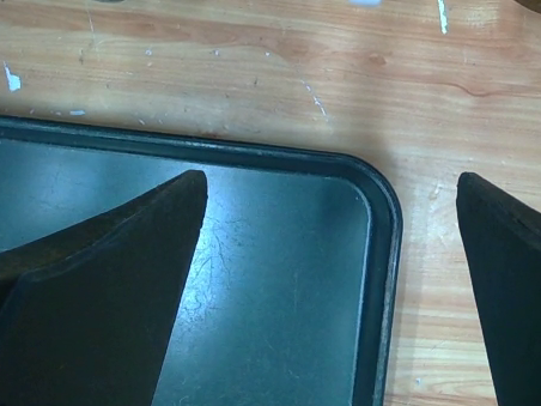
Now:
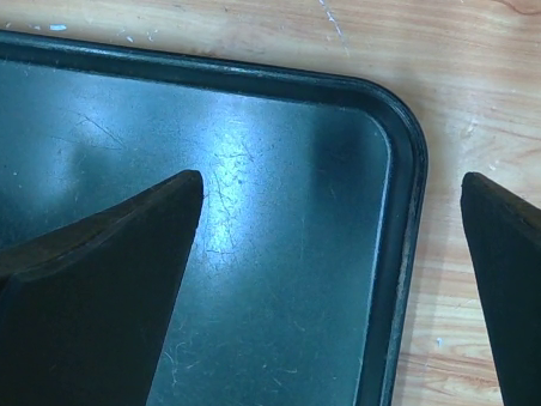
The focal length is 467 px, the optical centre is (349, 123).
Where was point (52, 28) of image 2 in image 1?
[71, 113]
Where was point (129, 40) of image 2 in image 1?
[141, 122]
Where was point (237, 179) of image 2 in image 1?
[237, 242]
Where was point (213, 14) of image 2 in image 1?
[216, 100]
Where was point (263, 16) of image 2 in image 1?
[259, 100]
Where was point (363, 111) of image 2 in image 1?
[346, 180]
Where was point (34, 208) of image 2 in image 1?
hidden
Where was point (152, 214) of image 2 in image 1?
on the gripper
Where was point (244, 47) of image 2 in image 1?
[243, 127]
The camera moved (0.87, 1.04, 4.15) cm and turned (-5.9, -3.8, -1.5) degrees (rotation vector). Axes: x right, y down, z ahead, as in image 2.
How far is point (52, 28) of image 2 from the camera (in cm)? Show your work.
Same point in image 1: (71, 113)
Lens distortion: small
Without the rotation = (71, 113) rotated by (5.9, 3.8, 1.5) degrees = (110, 59)
Shift in x = 110 − 52 = 58 px
Pixels from centre = 110 − 349 = -239 px
Depth = (focal length × move right − pixels from centre × move ahead) ÷ shift = (467 × 0.87 − (-239) × 4.15) ÷ 58 = (406.29 − (-991.85)) ÷ 58 = 1398.14 ÷ 58 = 24.1 cm
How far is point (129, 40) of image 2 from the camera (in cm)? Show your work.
Same point in image 1: (141, 122)
Lens distortion: small
Without the rotation = (141, 122) rotated by (5.9, 3.8, 1.5) degrees = (177, 69)
Shift in x = 177 − 129 = 48 px
Pixels from centre = 177 − 349 = -172 px
Depth = (focal length × move right − pixels from centre × move ahead) ÷ shift = (467 × 0.87 − (-172) × 4.15) ÷ 48 = (406.29 − (-713.8)) ÷ 48 = 1120.09 ÷ 48 = 23.3 cm
